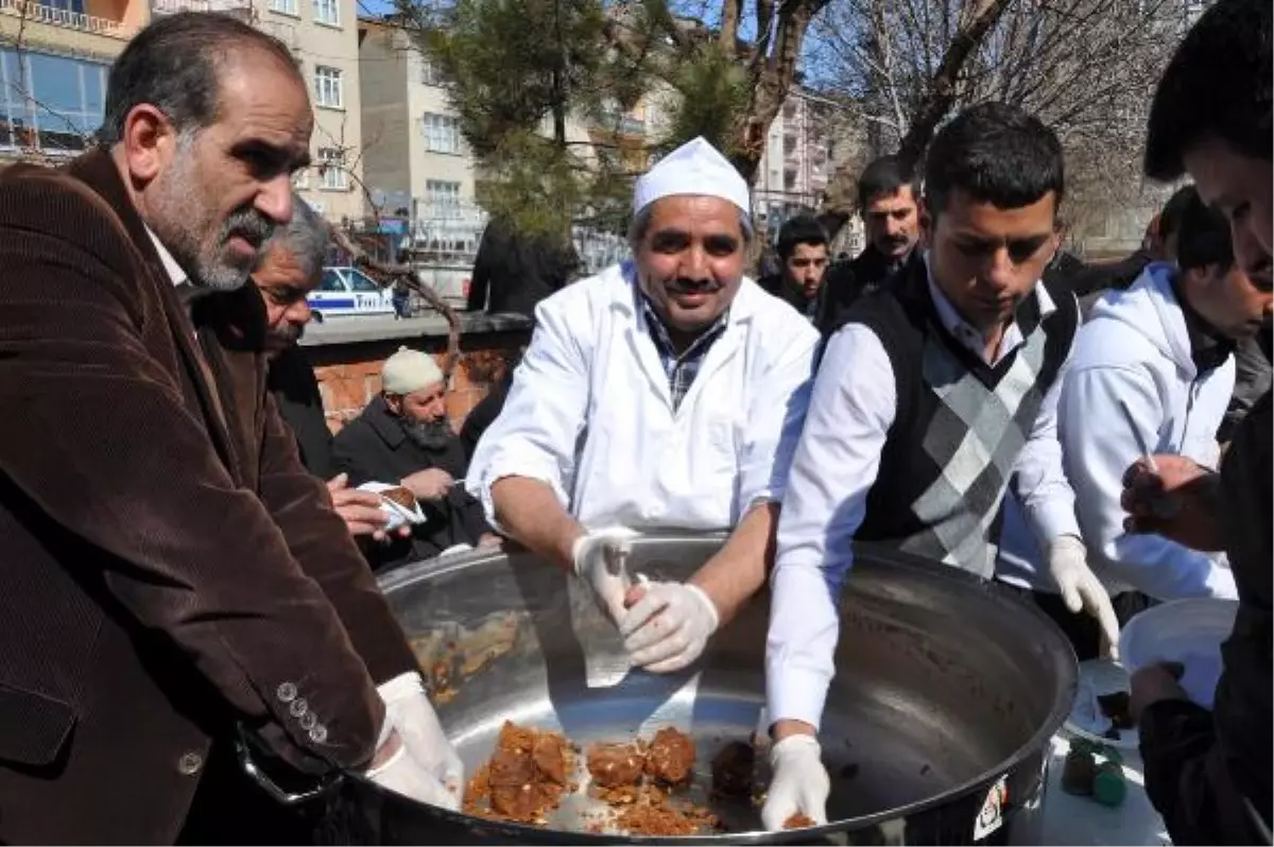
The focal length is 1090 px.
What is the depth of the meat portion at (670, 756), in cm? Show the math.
Edges: (670, 727), (670, 786)
Real size: about 9.6 cm
Size in pixels = 786 - 727 = 59 px
Depth = focal length * real size / size in pixels = 1090 * 9.6 / 59 = 177.4 cm
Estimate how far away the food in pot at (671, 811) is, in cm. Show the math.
Edges: (613, 816), (715, 816)
Real size: about 15.5 cm
Size in pixels = 715 - 613 = 102 px
Depth = focal length * real size / size in pixels = 1090 * 15.5 / 102 = 165.6 cm
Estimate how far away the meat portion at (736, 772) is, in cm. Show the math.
Edges: (734, 740), (734, 798)
Real size: about 9.1 cm
Size in pixels = 798 - 740 = 58 px
Depth = focal length * real size / size in pixels = 1090 * 9.1 / 58 = 171.0 cm
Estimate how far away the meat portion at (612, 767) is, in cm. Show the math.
Edges: (586, 764), (645, 764)
Real size: about 9.5 cm
Size in pixels = 645 - 586 = 59 px
Depth = focal length * real size / size in pixels = 1090 * 9.5 / 59 = 175.5 cm
